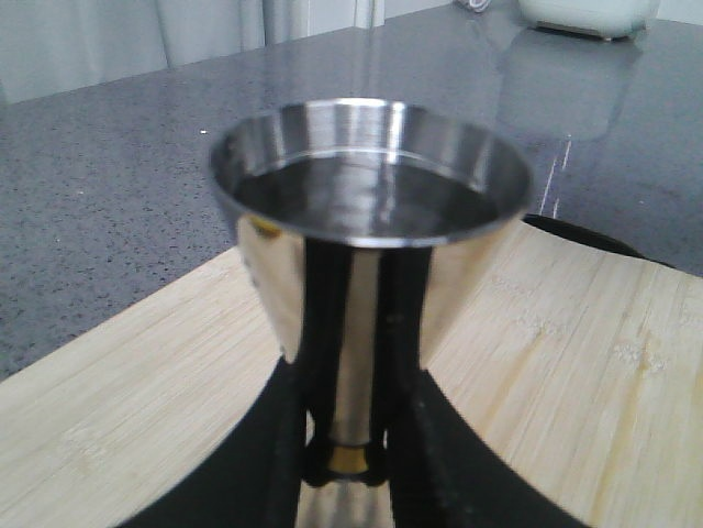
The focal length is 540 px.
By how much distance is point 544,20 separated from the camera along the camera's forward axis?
0.876 meters

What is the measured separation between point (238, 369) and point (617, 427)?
0.143 meters

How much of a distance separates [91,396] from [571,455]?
0.169 meters

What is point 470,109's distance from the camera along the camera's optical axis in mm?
548

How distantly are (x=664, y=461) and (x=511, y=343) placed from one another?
2.66 inches

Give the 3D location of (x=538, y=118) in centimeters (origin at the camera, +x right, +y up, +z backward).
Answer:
(18.4, 12.2, -53.6)

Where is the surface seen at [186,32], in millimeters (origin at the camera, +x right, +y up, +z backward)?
(-186, 235, -612)

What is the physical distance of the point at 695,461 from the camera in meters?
0.188

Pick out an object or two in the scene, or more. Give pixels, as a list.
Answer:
- gold band (349, 460)

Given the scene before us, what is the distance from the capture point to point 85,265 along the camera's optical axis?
0.950 ft

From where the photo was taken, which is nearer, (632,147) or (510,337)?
(510,337)

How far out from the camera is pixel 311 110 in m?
0.099

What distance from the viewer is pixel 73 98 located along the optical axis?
1.633ft

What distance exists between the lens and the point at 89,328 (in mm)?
250

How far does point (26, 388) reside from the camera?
196 mm

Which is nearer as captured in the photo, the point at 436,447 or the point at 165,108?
the point at 436,447

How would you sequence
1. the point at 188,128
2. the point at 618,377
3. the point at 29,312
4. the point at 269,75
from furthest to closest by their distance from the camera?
the point at 269,75 → the point at 188,128 → the point at 29,312 → the point at 618,377

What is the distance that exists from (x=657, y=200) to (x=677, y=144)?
0.135m
